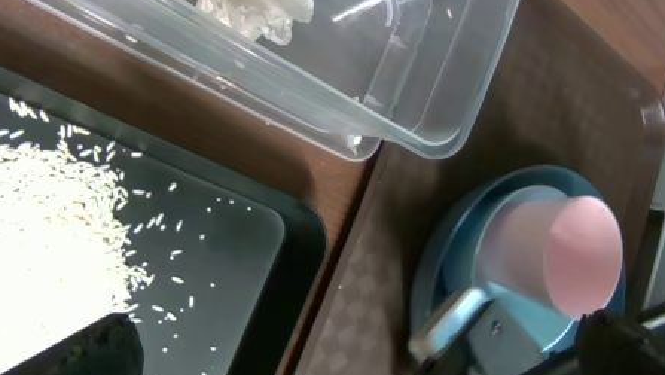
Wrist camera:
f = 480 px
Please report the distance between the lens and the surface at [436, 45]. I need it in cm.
28.3
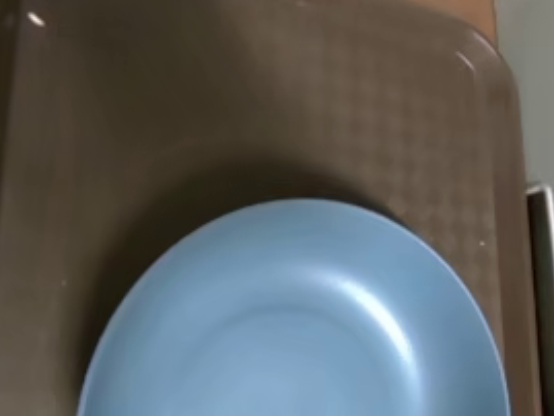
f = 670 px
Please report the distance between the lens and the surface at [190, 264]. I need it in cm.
29.0
